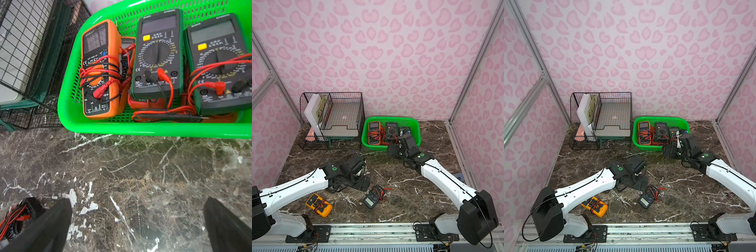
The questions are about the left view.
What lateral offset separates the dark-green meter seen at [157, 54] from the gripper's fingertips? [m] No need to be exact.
0.03 metres right
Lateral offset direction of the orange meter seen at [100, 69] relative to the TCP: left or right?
left
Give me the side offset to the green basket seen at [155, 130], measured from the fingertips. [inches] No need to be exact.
1 inch right
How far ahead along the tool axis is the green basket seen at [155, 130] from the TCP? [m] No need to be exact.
about 0.11 metres
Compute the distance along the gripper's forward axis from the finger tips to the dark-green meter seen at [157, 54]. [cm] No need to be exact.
about 19 centimetres
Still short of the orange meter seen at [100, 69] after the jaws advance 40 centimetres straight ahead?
nope
